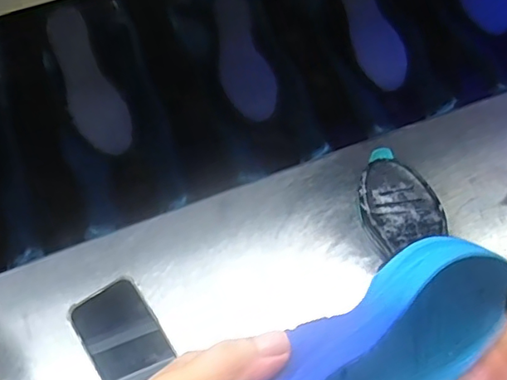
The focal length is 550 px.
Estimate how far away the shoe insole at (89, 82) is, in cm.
71.4
